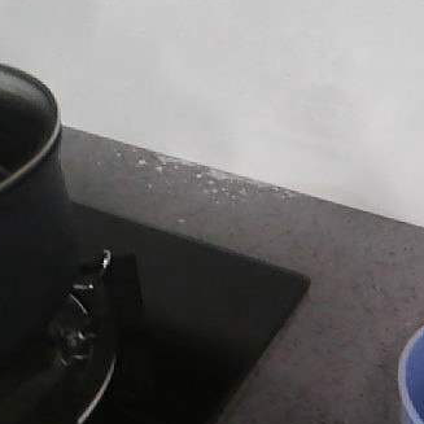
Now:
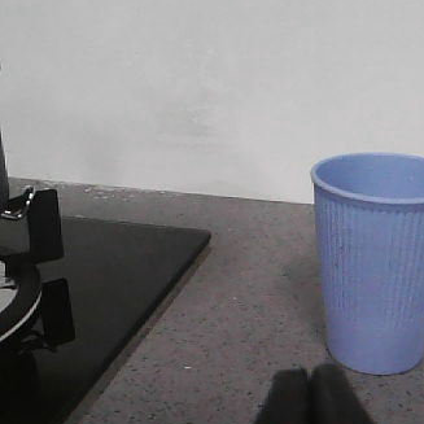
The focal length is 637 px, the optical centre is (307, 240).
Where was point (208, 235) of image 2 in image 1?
[306, 282]
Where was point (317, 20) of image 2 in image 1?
out of view
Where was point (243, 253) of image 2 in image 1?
[342, 315]
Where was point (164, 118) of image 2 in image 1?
[282, 113]
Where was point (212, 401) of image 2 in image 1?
out of view
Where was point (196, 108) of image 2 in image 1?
[319, 107]
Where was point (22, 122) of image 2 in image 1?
[136, 92]
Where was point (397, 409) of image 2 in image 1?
out of view
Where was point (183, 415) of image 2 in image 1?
out of view
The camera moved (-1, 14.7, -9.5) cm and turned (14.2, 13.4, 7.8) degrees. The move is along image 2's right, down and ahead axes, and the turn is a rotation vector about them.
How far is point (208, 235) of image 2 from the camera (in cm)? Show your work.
In image 1: (306, 282)
Lens distortion: small
With the camera's turn undone = (306, 282) rotated by (-14.2, -13.4, -7.8) degrees = (168, 461)
Parallax in y = 461 - 235 = 226 px
Pixels from centre = 461 - 240 = 221 px
Depth = (focal length · move down - pixels from centre · move ahead) / parallax = (637 · 14.7 - 221 · (-9.5)) / 226 = (9363.9 - (-2099.5)) / 226 = 11463.4 / 226 = 50.7 cm
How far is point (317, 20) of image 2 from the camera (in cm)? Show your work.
In image 1: out of view, so can't triangulate
Estimated depth ≈ 52.9 cm
